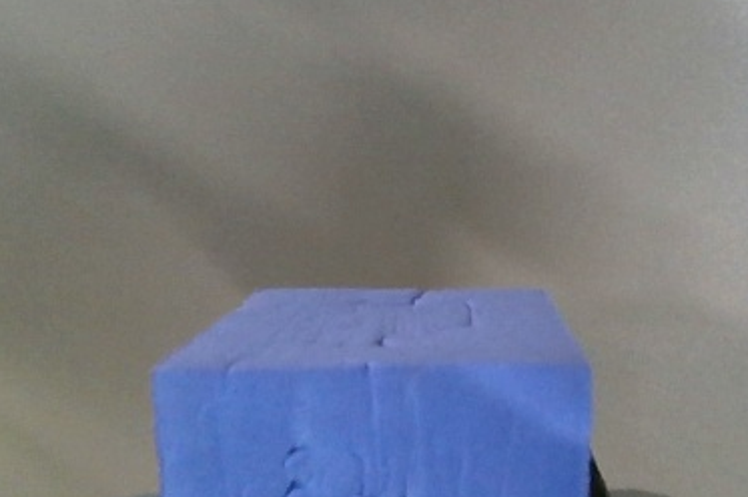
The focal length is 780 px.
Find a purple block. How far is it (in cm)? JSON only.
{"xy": [380, 445], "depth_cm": 10.1}
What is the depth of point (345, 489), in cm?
10.2
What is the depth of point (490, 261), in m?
0.238
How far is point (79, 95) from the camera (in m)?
0.264
